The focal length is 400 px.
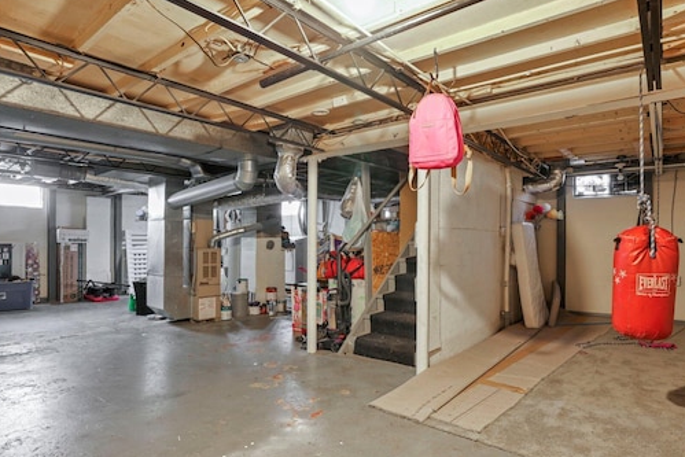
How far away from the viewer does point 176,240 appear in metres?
7.21

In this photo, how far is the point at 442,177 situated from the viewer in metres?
4.29

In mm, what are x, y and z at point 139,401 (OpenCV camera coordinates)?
(-1738, 1490, 3411)

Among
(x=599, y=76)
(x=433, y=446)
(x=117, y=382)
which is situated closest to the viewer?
(x=433, y=446)

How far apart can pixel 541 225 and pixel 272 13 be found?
250 inches

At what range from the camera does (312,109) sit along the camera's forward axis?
4266 millimetres

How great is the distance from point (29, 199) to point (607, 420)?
38.0 feet

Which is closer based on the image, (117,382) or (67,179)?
(117,382)

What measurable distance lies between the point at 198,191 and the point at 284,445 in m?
4.56

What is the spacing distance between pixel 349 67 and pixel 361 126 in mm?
1400

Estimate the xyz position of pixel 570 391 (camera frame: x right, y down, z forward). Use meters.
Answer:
(2.02, 1.45, 3.41)

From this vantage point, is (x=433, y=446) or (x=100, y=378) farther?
(x=100, y=378)

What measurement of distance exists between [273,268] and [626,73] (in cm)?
631

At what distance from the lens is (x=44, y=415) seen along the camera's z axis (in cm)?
314

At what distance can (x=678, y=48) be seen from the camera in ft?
9.00

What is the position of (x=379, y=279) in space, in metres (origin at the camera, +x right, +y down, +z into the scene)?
(0.52, 0.72, 5.54)

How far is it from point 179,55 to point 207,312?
16.3 ft

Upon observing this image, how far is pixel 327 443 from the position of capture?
261 centimetres

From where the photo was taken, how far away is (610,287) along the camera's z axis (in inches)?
255

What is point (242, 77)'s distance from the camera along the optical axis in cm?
348

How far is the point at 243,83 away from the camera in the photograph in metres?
3.59

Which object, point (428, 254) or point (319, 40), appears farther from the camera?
point (428, 254)

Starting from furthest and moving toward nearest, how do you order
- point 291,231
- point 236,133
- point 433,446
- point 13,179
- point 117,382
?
point 291,231 > point 13,179 > point 236,133 > point 117,382 > point 433,446
